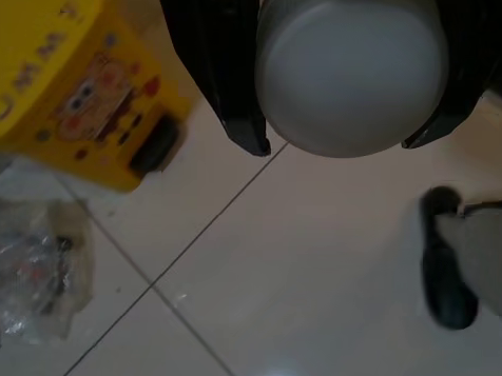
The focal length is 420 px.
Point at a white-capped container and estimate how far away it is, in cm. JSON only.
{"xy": [350, 51], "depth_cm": 7.2}
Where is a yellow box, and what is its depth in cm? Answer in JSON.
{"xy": [43, 61], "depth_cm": 44.6}
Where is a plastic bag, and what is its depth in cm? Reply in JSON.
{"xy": [21, 272], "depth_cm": 63.4}
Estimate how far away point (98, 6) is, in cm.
45.0
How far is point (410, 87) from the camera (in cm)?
7.8
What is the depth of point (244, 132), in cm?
9.1
